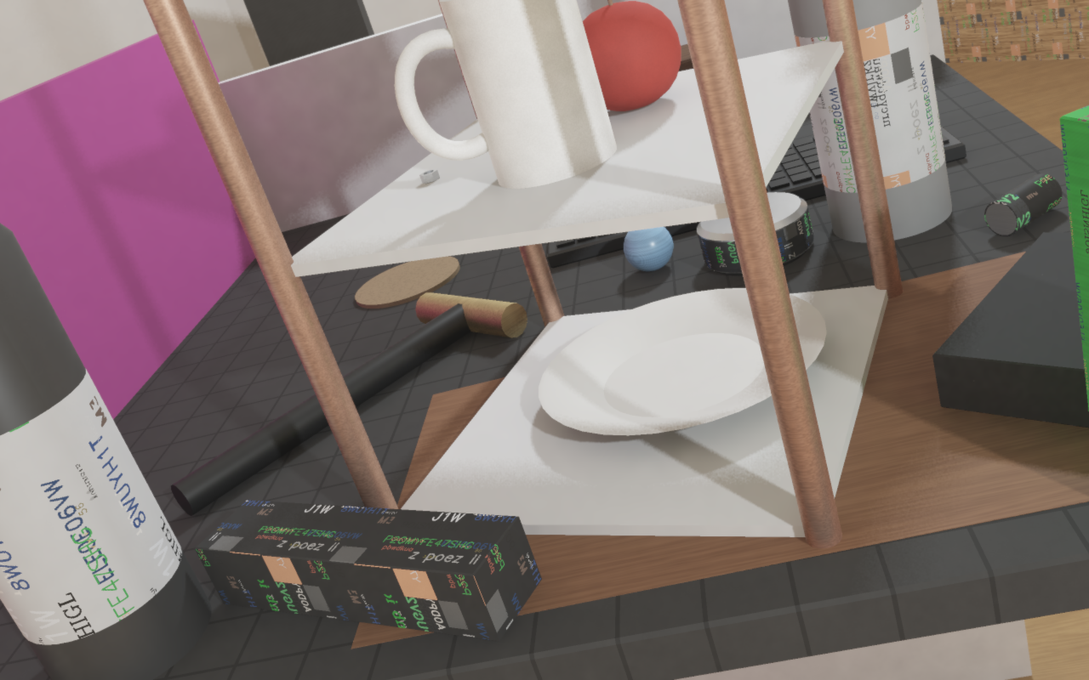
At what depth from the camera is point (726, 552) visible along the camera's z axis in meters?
0.509

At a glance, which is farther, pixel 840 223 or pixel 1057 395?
pixel 840 223

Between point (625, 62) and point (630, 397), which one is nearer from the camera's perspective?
point (625, 62)

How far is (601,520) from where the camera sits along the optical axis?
1.811 ft

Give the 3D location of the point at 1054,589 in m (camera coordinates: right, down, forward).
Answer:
(0.215, 0.105, 0.447)

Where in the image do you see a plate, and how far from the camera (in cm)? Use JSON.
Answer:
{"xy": [668, 365], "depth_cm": 67.8}

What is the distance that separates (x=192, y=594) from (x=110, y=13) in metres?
2.700

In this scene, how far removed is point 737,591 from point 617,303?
1.208ft

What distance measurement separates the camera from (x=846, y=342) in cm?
64.5

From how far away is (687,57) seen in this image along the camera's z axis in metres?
0.991

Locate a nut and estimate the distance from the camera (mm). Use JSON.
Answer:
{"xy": [430, 176], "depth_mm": 610}

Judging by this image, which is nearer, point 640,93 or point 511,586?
point 511,586

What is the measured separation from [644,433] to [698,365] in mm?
98

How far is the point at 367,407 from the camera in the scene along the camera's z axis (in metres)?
0.783

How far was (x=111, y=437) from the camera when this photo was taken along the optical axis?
0.541 metres

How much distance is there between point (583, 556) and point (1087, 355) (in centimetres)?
25.1

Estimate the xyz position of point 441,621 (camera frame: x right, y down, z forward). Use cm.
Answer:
(-5.0, 13.6, 51.2)

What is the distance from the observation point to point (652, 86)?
0.599m

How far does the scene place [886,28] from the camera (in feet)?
2.333
